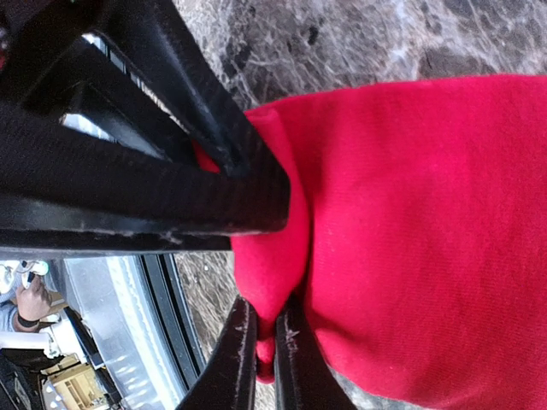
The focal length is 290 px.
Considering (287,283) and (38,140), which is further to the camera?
(287,283)

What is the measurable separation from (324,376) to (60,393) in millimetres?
4110

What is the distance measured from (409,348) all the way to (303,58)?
0.08m

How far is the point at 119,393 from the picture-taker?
1.749 ft

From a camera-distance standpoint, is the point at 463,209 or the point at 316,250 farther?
the point at 316,250

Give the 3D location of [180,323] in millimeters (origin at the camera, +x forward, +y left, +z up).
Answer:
(159, 50, -69)

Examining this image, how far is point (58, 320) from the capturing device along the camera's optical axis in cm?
71.5

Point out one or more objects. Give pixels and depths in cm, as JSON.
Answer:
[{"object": "red sock", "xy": [410, 239], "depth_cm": 5.9}]

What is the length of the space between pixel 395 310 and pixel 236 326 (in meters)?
0.04

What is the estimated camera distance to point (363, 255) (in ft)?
0.22

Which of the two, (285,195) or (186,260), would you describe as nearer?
(285,195)

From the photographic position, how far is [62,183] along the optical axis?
29 mm

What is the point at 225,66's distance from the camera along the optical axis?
0.09m

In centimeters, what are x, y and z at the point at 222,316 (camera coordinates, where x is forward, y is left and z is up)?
(12.4, 1.9, -4.9)

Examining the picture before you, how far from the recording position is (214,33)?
0.294ft

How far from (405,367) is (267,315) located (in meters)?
0.04

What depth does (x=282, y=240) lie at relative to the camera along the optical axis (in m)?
0.07

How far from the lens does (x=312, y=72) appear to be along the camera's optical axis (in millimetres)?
69
